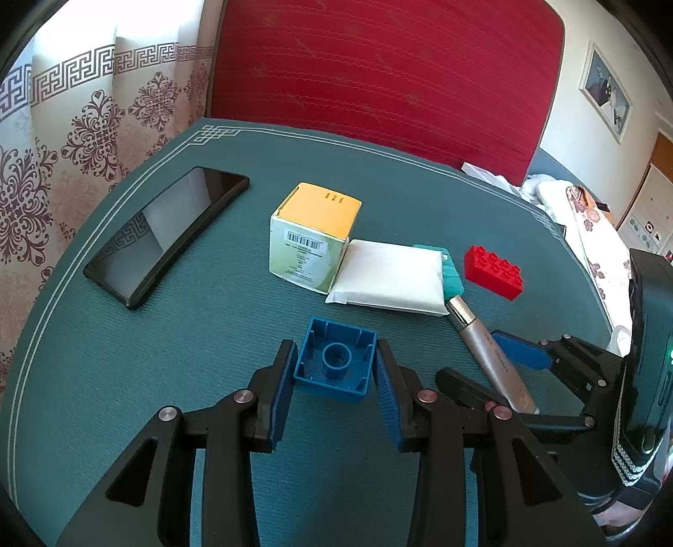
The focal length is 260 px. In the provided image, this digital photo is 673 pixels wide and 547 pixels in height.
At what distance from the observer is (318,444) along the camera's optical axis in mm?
113

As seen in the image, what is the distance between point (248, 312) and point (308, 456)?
0.091 metres

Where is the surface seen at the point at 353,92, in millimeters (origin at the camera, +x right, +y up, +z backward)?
(86, 735, -803)

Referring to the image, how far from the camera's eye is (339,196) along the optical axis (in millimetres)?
160

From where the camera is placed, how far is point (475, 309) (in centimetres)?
19.6

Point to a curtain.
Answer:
[63,147]

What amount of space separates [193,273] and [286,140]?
0.269m

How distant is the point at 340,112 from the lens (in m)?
0.860

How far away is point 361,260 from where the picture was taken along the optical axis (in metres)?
0.177

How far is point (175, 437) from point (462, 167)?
1.307 metres

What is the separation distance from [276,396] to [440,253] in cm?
15.1

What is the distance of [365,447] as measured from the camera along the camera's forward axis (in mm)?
116

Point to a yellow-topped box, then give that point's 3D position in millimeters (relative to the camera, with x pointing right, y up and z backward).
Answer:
[313, 244], at (-9, 21, -145)

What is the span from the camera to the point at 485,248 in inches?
10.33

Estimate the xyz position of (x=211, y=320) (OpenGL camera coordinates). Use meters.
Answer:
(-0.073, -0.023, -0.145)

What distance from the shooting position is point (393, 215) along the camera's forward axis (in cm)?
25.7

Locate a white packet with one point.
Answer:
(391, 278)

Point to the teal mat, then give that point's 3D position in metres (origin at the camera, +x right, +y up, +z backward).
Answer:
(189, 337), at (-0.083, -0.032, -0.135)

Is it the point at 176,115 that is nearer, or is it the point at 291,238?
the point at 291,238

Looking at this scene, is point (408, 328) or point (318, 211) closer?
point (318, 211)

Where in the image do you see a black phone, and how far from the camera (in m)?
(168, 236), 0.169 m

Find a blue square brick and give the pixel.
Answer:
(335, 365)

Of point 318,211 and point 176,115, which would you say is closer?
point 318,211
